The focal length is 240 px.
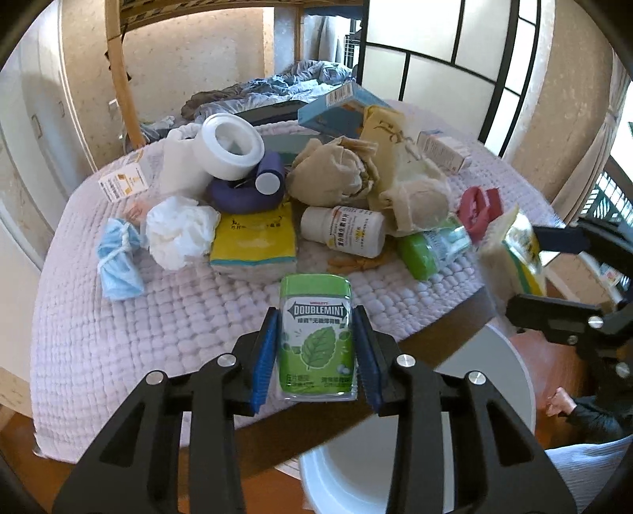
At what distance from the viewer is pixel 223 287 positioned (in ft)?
0.623

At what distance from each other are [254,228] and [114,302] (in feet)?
0.522

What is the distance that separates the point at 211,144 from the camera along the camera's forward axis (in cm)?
14.6

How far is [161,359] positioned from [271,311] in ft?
0.379

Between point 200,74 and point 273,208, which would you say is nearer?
point 273,208

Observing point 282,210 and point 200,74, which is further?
point 200,74

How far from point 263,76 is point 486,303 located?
3171mm

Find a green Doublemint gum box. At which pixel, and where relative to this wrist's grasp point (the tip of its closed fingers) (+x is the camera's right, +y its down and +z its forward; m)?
(315, 336), offset (0.001, 0.000, -0.025)

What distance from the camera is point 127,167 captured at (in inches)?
9.35

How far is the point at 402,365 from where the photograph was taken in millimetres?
73

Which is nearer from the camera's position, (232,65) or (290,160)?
(290,160)

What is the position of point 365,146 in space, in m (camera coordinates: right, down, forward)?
(0.041, -0.088, 0.175)

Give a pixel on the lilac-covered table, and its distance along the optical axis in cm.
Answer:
(158, 336), 16.0 cm

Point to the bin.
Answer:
(366,456)

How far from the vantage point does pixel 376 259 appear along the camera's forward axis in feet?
0.663

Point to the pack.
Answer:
[510, 253]

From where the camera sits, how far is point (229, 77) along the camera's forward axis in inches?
80.54

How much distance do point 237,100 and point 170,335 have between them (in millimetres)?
1846

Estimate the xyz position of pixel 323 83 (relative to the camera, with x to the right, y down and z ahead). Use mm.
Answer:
(91, -1576, 1782)

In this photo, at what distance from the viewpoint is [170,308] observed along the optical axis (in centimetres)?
17.5

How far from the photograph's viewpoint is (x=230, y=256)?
0.167 m
